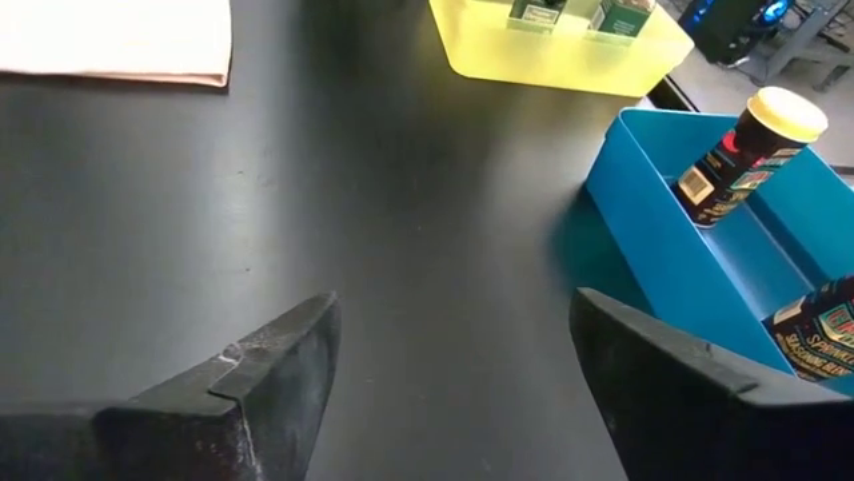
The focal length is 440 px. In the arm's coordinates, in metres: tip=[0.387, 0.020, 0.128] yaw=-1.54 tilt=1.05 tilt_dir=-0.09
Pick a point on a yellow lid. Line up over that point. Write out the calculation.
Yellow lid: at (781, 108)
Going straight down, the gripper lands at: (391, 449)
Error right in the picture ≈ 0.245 m
Error up in the picture ≈ 0.203 m
Picture right, in the arm's axes = (cos(yaw), sin(yaw)) = (cos(-1.54), sin(-1.54)) = (0.031, -1.000)
Picture up, in the arm's axes = (-sin(yaw), cos(yaw)) = (1.000, 0.031)
Move = error right × picture right + error up × picture up = 0.245 × (0.031, -1.000) + 0.203 × (1.000, 0.031) = (0.211, -0.239) m
Goal = tip + move = (0.387, 0.020) + (0.211, -0.239) = (0.598, -0.219) m
Distance to move = √(0.211² + (-0.239)²) = 0.319 m
Lined up before moving (within 0.02 m)? 0.319 ≥ 0.02, so no
